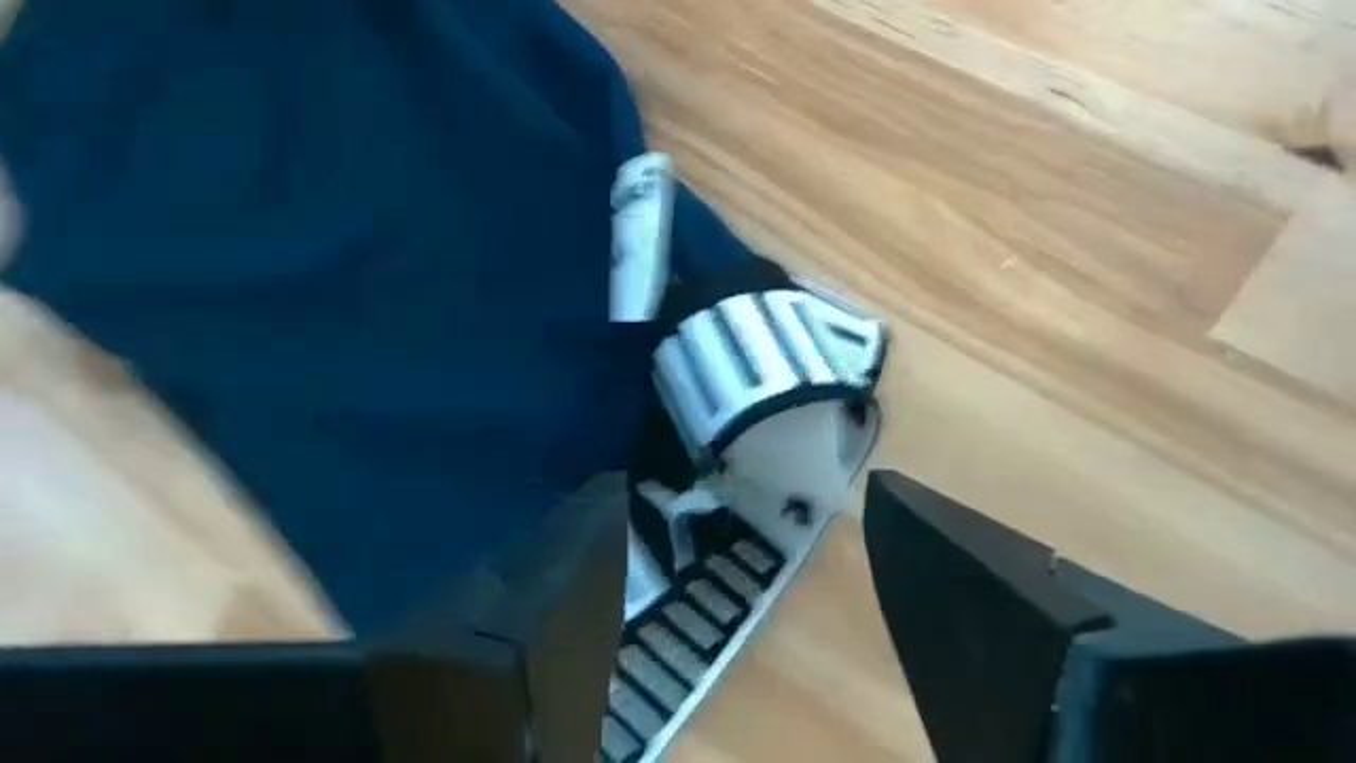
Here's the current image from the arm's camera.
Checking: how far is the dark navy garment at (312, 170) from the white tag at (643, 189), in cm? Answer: ~12.9 cm
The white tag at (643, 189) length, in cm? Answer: It's about 4.9 cm long.
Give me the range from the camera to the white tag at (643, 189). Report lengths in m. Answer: 0.196 m, roughly.
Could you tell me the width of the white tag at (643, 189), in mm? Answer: It's about 16 mm across.
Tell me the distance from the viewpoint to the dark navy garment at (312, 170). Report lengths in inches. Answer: About 9.5 in.
